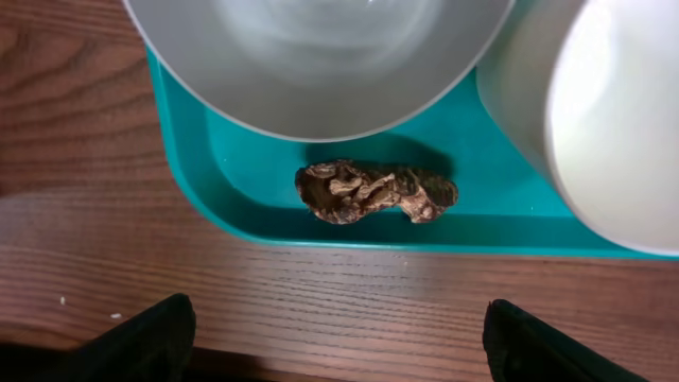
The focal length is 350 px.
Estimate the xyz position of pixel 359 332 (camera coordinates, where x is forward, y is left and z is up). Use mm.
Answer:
(212, -11, -87)

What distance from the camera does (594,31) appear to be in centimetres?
13.3

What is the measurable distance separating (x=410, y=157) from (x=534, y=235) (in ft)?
0.235

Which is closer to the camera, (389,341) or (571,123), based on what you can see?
(571,123)

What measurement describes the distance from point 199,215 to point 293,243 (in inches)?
2.29

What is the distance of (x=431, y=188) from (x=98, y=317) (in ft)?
0.741

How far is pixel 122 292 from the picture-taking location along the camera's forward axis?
212 millimetres

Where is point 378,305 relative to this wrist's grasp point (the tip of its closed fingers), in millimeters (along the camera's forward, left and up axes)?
(108, -23, -33)

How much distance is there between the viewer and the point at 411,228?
16.9 cm

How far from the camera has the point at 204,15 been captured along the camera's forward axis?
0.414 ft

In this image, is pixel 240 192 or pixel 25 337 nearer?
pixel 240 192

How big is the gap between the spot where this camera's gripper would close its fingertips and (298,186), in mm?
69

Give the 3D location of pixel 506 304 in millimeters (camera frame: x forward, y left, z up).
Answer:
(88, -42, -29)

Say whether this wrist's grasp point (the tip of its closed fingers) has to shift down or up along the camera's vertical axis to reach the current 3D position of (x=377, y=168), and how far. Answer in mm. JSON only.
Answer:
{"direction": "up", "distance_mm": 44}

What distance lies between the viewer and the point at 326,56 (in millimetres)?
143

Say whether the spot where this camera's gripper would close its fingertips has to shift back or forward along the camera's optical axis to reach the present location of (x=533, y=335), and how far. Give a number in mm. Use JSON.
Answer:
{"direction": "back", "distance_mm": 22}

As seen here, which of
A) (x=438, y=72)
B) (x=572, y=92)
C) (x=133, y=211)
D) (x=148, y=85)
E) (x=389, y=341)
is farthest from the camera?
(x=389, y=341)

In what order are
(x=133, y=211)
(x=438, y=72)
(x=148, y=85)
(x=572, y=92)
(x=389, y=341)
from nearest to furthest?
(x=438, y=72)
(x=572, y=92)
(x=148, y=85)
(x=133, y=211)
(x=389, y=341)

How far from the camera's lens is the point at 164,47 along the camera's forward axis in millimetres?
109

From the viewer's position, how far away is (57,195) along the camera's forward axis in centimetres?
18.9

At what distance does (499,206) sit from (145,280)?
205 millimetres

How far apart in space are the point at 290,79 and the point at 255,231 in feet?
0.244

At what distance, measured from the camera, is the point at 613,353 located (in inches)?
8.13

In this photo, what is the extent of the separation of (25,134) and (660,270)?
0.341m

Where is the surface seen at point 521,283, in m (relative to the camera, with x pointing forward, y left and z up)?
(0.192, -0.101, -0.051)

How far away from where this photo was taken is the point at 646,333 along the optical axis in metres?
0.199

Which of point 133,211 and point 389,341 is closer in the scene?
point 133,211
